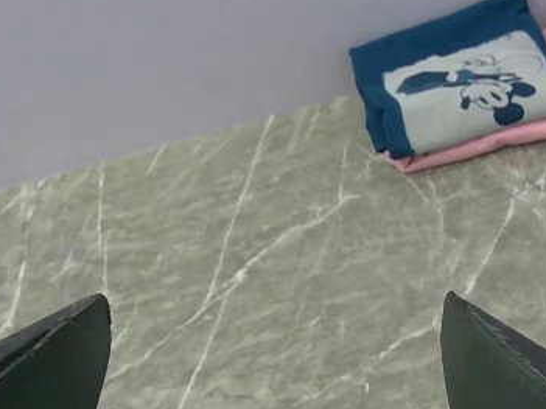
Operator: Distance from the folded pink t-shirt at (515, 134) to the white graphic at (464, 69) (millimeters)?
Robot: They're about 98mm apart.
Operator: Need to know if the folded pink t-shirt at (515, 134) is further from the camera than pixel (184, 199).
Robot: no
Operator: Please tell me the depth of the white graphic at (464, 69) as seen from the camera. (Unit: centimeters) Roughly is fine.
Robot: That's 66cm.
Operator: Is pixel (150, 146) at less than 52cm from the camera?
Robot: no
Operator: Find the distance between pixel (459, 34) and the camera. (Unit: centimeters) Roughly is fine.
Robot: The camera is 72cm from pixel (459, 34).
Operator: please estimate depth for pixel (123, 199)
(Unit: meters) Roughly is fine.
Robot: Around 0.77m.
